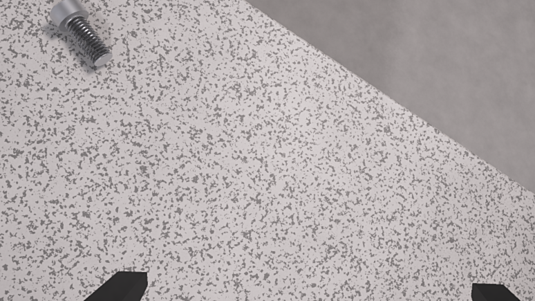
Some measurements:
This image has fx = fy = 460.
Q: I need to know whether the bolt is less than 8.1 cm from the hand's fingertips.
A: no
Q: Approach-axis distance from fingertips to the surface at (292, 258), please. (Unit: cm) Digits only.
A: 11.0
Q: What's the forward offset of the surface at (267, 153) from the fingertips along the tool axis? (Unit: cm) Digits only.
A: 13.0
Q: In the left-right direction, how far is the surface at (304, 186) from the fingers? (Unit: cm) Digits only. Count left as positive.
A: 0.3
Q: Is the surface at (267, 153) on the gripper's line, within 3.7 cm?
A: yes
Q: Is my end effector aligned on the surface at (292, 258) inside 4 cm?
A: no
